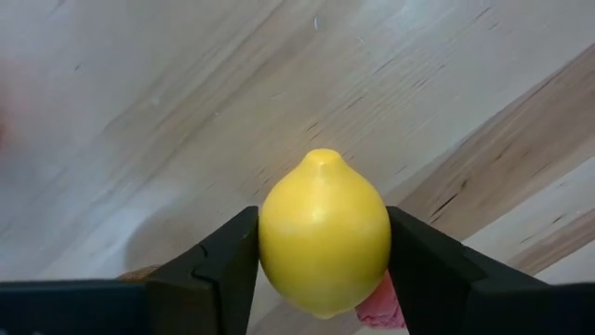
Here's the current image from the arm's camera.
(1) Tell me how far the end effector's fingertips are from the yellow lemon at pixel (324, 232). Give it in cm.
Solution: 2.6
